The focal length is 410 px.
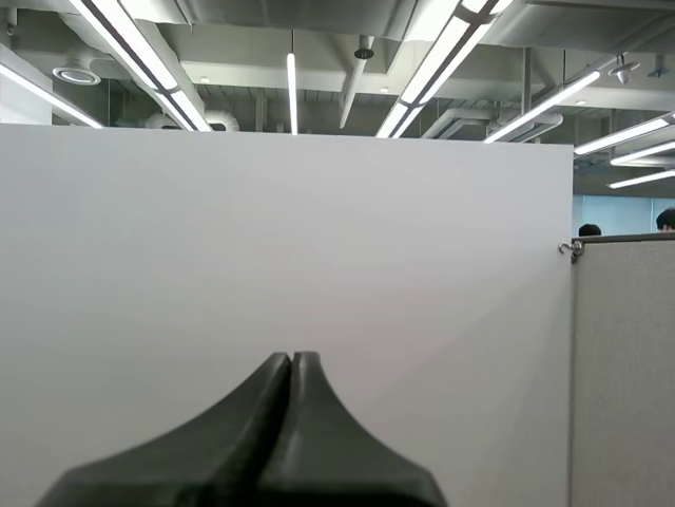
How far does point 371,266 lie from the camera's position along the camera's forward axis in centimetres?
59.1

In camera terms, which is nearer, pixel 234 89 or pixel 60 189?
pixel 60 189

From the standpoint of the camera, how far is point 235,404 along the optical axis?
8.0 centimetres

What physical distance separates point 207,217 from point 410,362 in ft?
1.174

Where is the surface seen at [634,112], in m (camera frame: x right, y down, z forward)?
(3.248, -1.602, 4.465)

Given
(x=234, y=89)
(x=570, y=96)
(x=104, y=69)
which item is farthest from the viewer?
(x=234, y=89)

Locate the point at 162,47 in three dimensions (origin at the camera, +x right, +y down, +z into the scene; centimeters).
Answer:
(-144.5, -171.8, 330.3)

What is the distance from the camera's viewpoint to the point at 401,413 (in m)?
0.597

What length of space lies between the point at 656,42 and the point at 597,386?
10.484ft

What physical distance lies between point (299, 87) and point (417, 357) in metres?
4.294

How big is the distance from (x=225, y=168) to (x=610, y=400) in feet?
2.017

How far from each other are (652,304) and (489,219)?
0.739ft

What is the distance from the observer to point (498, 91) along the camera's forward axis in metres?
4.379

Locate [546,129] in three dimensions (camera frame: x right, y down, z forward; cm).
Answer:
(239.6, -148.6, 470.1)

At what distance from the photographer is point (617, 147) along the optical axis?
16.618 ft

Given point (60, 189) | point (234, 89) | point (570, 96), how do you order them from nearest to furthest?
point (60, 189) → point (570, 96) → point (234, 89)

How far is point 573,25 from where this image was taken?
2.492m

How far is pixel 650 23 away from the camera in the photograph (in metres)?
2.485

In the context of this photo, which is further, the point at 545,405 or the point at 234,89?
the point at 234,89

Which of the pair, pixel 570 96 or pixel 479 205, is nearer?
pixel 479 205

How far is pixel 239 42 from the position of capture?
3.705 meters

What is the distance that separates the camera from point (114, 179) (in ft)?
1.829

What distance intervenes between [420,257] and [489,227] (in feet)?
0.377
